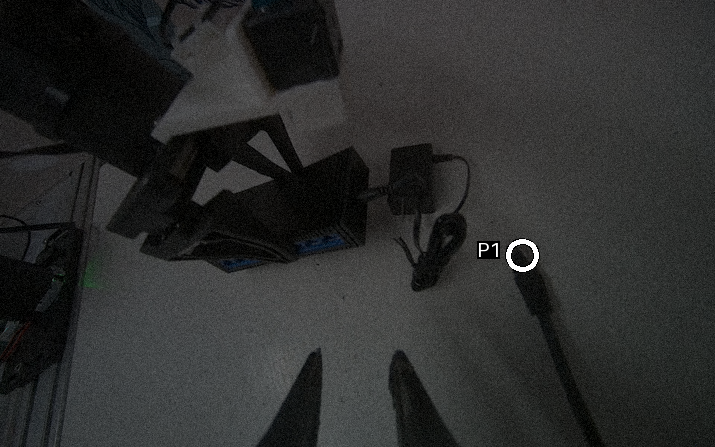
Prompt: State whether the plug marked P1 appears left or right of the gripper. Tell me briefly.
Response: Right, as far as I can tell.

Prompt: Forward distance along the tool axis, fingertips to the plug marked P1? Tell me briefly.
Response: The plug marked P1: 2.8 inches.

